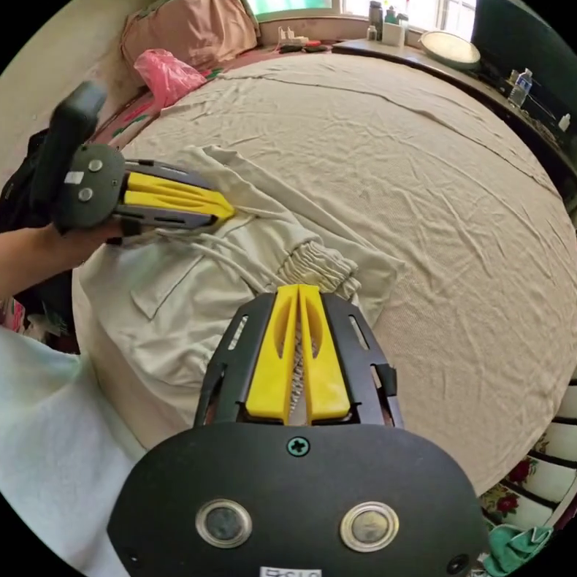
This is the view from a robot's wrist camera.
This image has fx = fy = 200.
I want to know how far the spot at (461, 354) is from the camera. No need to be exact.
approx. 17 cm
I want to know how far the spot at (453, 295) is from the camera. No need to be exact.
approx. 19 cm
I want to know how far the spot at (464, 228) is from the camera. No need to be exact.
approx. 21 cm
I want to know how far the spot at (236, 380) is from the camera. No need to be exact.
approx. 7 cm
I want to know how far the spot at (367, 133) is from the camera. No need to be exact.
approx. 29 cm
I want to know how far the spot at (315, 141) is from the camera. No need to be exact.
approx. 29 cm
